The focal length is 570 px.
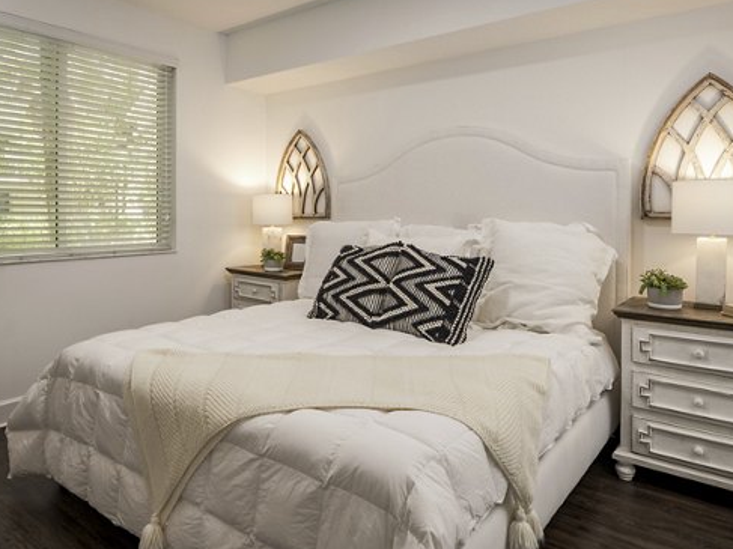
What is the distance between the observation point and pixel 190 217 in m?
4.09

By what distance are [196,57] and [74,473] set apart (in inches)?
117

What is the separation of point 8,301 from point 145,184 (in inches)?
45.5

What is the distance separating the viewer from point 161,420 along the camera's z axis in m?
1.77

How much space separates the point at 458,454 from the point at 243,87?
12.0ft

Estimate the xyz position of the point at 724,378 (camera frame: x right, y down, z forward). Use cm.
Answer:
(143, 42, 230)

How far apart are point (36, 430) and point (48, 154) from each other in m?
1.77

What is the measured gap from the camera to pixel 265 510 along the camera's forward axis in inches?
59.0

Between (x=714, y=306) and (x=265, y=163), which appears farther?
(x=265, y=163)

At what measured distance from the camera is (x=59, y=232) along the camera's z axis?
11.1 feet

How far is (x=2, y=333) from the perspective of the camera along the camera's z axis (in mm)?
3113

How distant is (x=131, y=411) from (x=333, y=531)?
87 cm

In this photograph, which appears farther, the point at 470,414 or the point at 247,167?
the point at 247,167

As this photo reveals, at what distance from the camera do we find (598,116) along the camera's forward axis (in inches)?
120

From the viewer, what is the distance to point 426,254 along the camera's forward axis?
2712 mm

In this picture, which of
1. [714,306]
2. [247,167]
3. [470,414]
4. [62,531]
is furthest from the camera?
[247,167]

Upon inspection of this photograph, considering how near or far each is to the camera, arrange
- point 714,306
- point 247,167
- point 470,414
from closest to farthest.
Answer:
point 470,414 < point 714,306 < point 247,167

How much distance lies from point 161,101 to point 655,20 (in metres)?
2.99

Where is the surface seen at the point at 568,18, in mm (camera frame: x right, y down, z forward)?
(989, -1252, 2881)

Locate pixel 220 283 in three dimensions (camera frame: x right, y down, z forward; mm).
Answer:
(-1110, 71, 4340)

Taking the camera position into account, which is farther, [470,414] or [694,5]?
[694,5]

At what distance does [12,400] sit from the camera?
125 inches

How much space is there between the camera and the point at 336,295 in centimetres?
279
